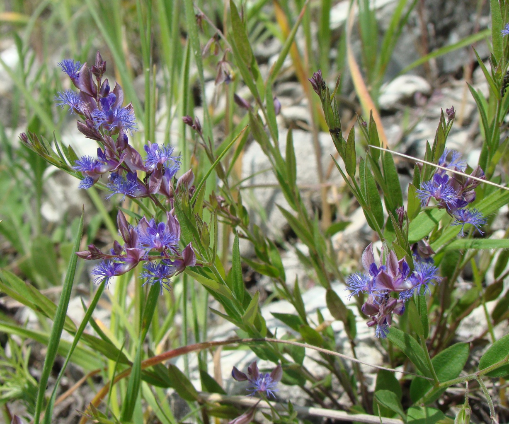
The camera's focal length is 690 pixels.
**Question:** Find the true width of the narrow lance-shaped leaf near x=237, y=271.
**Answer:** 3 mm.

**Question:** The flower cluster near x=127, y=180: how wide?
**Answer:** 30 mm.

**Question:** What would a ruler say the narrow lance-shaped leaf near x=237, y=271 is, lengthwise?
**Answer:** 22 mm.

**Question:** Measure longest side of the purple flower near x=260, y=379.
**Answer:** 16 mm.

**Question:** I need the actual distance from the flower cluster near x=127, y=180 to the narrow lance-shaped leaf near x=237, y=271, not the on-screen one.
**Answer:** 45 mm.

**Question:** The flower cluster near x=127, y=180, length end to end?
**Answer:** 72 mm.

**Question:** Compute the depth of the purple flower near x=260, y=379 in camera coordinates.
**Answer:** 242 mm.

